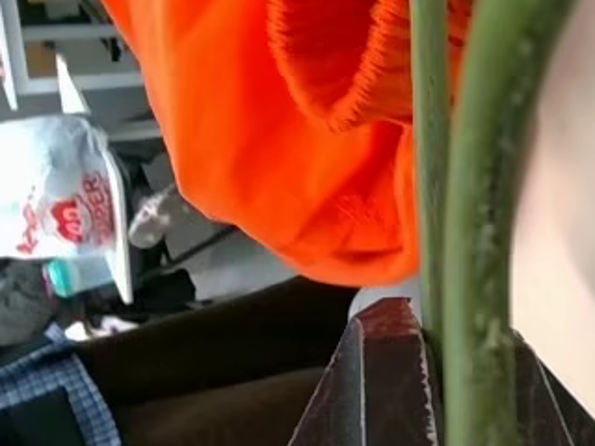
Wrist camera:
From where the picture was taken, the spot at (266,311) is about 89.9 centimeters away.
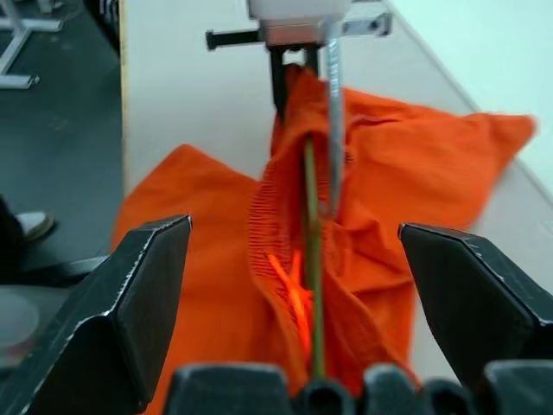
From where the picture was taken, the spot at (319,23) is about 17.2 centimeters away.
